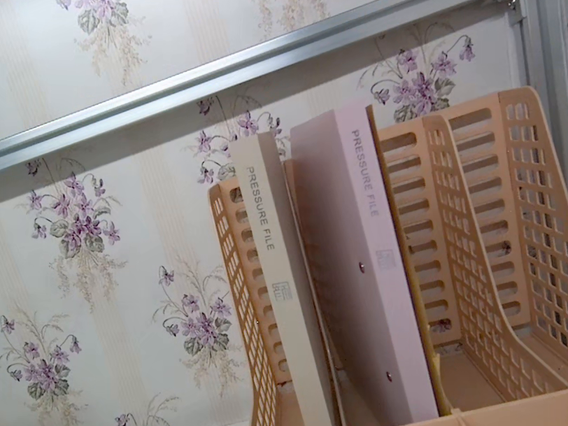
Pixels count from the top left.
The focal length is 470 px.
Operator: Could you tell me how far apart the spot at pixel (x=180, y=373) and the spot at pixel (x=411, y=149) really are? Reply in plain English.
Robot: Straight line: 387 millimeters.
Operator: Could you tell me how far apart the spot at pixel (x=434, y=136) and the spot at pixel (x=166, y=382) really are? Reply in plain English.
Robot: Straight line: 433 millimeters.
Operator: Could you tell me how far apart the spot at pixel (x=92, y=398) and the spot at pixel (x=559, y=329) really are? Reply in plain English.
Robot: Straight line: 572 millimeters.
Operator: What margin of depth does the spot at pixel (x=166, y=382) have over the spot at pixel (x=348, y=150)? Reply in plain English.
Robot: Just about 290 millimeters.
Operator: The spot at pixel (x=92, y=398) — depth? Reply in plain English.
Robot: I'd say 603 millimeters.
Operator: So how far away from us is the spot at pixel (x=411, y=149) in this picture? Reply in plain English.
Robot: 553 millimeters from the camera.
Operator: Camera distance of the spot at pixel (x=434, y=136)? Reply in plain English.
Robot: Estimated at 529 millimeters.
